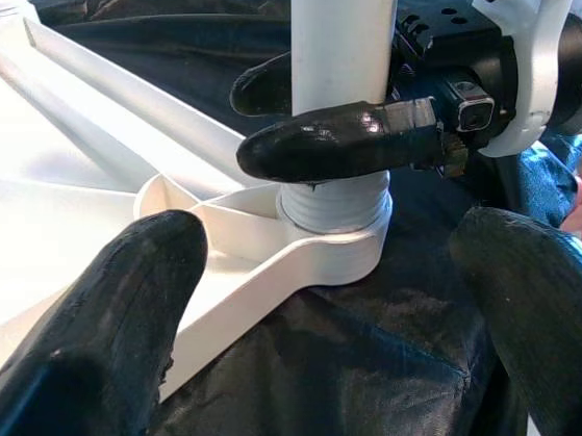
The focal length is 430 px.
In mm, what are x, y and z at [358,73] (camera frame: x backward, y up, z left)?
(-140, 48, -23)

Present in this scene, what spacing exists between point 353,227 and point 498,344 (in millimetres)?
96

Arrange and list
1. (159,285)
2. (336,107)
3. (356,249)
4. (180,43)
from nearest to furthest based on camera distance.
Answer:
(159,285), (336,107), (356,249), (180,43)

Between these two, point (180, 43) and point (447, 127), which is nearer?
point (447, 127)

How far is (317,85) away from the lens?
145mm

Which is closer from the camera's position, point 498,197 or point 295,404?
point 295,404

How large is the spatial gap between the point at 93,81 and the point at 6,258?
16.1 cm

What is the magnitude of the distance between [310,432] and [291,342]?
35mm

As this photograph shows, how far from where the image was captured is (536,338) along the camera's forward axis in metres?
0.071

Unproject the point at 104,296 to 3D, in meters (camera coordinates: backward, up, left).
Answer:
(-0.064, -0.012, 0.028)

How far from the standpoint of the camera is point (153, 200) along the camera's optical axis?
0.206m

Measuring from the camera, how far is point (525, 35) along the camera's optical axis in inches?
5.42

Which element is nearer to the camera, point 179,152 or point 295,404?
point 295,404

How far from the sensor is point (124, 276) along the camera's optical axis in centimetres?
6.8

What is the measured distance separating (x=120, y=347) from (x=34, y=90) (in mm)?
330

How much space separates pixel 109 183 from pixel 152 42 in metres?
0.221

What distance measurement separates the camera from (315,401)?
157 millimetres

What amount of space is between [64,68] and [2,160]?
0.354ft

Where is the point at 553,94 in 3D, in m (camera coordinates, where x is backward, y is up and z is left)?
(-0.146, 0.044, -0.092)

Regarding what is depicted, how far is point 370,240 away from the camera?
0.179 metres

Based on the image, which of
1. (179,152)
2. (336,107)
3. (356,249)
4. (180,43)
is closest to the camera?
(336,107)

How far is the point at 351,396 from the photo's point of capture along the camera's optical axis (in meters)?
0.157

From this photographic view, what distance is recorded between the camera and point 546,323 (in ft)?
0.225
